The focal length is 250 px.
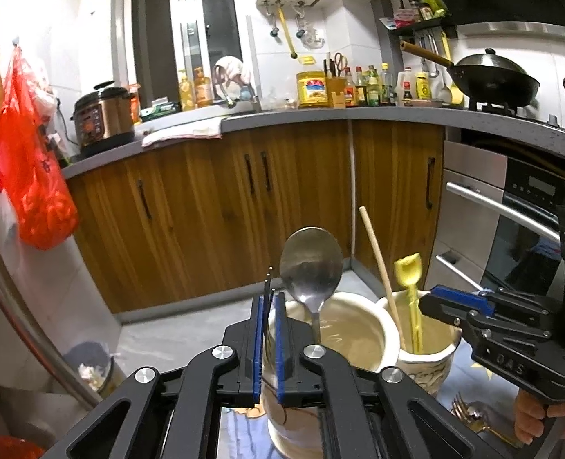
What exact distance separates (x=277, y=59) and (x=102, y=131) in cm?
103.6

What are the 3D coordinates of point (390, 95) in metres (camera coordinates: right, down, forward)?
(0.540, -0.666, 1.043)

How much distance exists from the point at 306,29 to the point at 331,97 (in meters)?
0.510

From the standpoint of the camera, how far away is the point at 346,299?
0.158 m

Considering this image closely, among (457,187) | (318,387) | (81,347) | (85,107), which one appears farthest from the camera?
(85,107)

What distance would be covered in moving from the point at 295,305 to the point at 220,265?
0.916 metres

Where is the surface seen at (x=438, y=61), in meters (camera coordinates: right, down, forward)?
(0.452, -0.489, 0.501)

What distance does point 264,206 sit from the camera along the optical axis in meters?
0.978

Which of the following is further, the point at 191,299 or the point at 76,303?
the point at 191,299

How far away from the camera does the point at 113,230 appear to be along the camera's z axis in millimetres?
818

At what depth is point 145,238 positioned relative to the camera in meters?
0.875

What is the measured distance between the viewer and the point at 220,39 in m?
1.234

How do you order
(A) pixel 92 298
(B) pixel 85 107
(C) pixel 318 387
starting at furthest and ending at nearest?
(A) pixel 92 298
(B) pixel 85 107
(C) pixel 318 387

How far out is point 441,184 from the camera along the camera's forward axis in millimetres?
583

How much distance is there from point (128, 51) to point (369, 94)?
145.1 cm

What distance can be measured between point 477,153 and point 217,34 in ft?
5.154

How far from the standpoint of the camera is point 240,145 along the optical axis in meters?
0.859

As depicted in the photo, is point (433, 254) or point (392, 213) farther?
point (392, 213)

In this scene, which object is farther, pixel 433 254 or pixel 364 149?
pixel 364 149

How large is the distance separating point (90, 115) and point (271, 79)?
97.5 centimetres

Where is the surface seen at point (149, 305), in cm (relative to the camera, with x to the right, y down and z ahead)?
(-60.3, 34.4, 99.7)

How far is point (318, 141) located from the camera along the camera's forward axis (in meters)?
0.938

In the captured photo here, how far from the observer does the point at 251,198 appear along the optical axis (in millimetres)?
949
